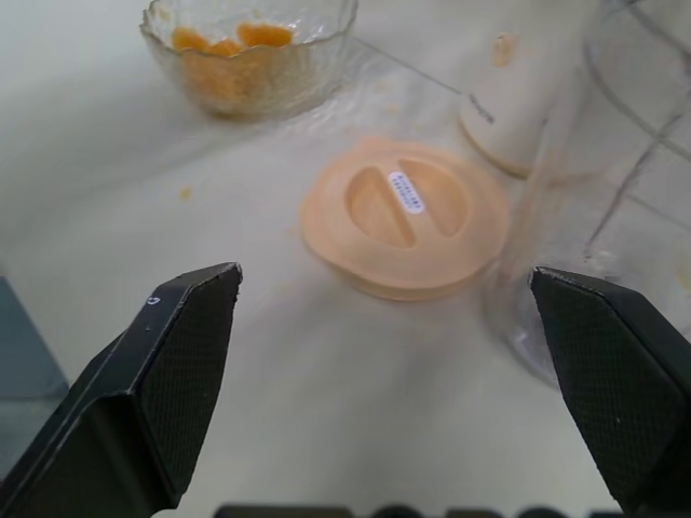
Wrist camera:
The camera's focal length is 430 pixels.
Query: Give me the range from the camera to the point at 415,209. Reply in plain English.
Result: Seen from the camera, the point at 415,209 lies at a depth of 276 mm.
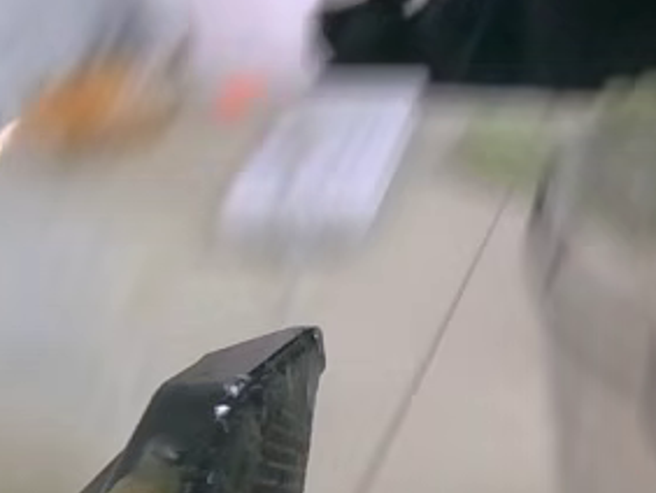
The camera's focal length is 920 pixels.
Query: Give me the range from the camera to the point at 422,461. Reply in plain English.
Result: Seen from the camera, the point at 422,461 lies at a depth of 361 mm.
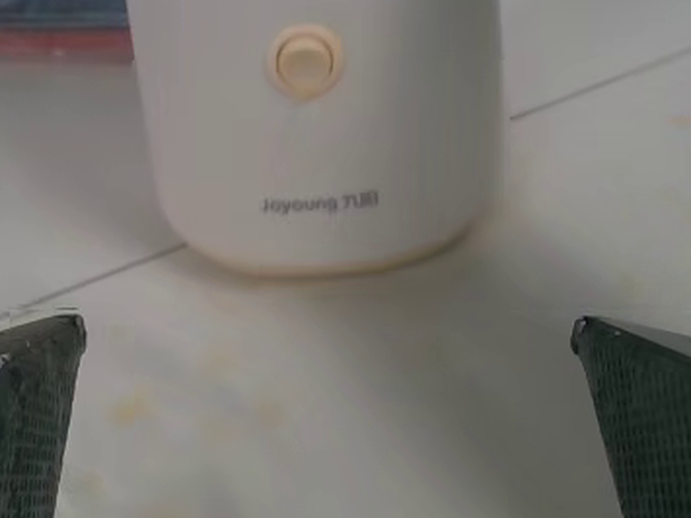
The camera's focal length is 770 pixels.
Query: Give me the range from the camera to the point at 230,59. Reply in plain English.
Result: Seen from the camera, the point at 230,59 lies at a depth of 231 mm.
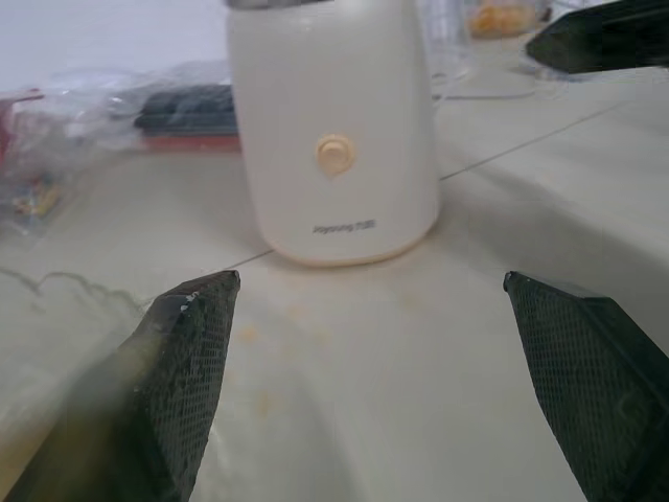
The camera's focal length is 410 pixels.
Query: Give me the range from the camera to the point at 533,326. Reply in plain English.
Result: Seen from the camera, the point at 533,326 lies at a depth of 89 mm.
